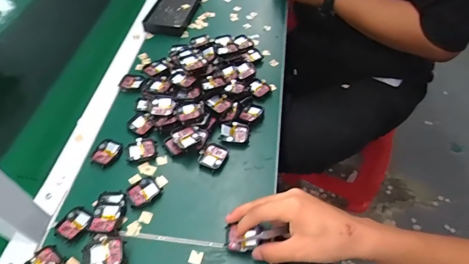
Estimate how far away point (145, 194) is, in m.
0.457
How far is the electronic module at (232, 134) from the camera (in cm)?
52.0
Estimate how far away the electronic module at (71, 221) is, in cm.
43.3
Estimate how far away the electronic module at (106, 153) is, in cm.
50.6
